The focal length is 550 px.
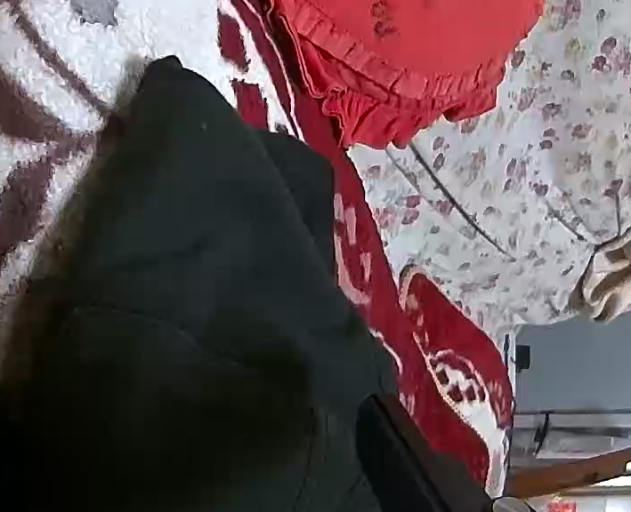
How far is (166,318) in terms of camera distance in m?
0.126

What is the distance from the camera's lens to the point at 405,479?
9.6 centimetres

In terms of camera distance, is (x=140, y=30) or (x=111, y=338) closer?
(x=111, y=338)

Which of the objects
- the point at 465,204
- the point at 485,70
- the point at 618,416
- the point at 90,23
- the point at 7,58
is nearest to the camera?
the point at 7,58

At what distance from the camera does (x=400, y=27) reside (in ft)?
1.109

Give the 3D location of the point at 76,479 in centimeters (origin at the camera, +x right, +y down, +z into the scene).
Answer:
(-4.9, 4.9, 10.2)

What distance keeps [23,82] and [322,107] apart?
0.250 meters

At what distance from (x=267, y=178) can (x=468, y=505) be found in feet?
0.355

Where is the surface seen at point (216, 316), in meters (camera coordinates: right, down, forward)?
(-0.025, 0.015, 0.136)

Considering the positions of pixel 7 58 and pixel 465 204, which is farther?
pixel 465 204

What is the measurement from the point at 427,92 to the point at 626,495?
5207 millimetres

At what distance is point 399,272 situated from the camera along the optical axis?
28.67 inches

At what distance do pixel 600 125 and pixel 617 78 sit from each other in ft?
0.273

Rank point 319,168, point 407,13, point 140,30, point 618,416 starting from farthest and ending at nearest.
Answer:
point 618,416
point 407,13
point 319,168
point 140,30

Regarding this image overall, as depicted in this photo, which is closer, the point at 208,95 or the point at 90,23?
the point at 90,23

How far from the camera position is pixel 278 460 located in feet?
0.411

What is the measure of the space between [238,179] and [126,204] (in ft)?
0.119

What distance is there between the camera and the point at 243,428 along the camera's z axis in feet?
0.408

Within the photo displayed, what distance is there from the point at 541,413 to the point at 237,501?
56.71 inches

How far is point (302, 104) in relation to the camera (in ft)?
0.985

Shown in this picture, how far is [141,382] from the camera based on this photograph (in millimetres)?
116

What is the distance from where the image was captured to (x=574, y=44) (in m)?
0.600

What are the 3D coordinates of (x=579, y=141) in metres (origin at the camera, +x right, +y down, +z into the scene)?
(0.398, -0.163, 0.733)
